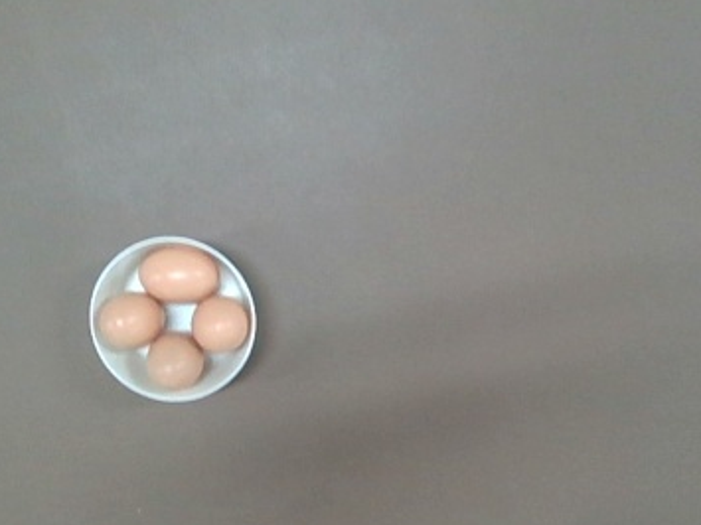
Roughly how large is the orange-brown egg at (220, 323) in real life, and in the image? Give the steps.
True size ≈ 4.0 cm
Edges: (220, 297), (220, 352)
Size in pixels = 352 − 297 = 55 px
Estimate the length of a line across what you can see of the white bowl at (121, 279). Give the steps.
True size ≈ 12.1 cm
Edges: (172, 237), (172, 401)
Size in pixels = 401 − 237 = 164 px
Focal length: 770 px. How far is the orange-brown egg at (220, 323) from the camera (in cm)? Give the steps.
Depth = focal length × true size ÷ size in pixels = 770 × 4.0 ÷ 55 = 56.0 cm
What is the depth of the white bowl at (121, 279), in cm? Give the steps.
Depth = focal length × true size ÷ size in pixels = 770 × 12.1 ÷ 164 = 56.8 cm
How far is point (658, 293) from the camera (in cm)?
59.8
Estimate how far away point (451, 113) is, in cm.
57.2
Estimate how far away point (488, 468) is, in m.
0.620
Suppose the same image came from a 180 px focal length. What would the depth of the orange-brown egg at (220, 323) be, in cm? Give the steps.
Depth = focal length × true size ÷ size in pixels = 180 × 4.0 ÷ 55 = 13.1 cm
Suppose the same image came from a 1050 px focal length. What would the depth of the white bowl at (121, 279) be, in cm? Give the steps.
Depth = focal length × true size ÷ size in pixels = 1050 × 12.1 ÷ 164 = 77.5 cm
